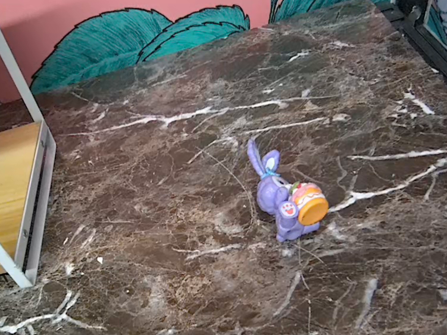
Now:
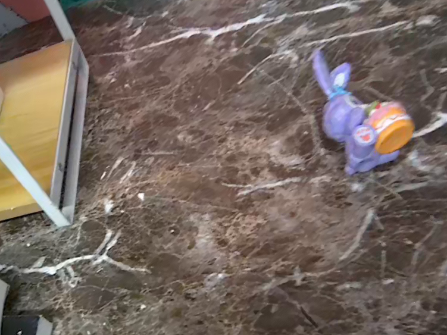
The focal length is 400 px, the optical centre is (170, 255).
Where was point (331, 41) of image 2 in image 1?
[264, 131]
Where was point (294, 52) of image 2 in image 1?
[235, 138]
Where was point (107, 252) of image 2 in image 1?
[66, 311]
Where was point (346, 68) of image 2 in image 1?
[276, 154]
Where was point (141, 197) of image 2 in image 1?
[100, 260]
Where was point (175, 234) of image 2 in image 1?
[130, 294]
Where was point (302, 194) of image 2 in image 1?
[241, 259]
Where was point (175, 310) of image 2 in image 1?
out of view
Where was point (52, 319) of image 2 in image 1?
out of view
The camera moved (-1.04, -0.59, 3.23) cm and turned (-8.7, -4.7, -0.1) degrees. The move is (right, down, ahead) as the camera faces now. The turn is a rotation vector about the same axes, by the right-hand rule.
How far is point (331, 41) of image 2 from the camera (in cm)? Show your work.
Match in image 1: (264, 131)
Lens distortion: small, but non-square pixels can throw off triangulation
Estimated depth ≈ 36.0 cm
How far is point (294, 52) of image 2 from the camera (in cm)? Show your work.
Match in image 1: (235, 138)
Lens distortion: small, but non-square pixels can throw off triangulation
Estimated depth ≈ 36.8 cm
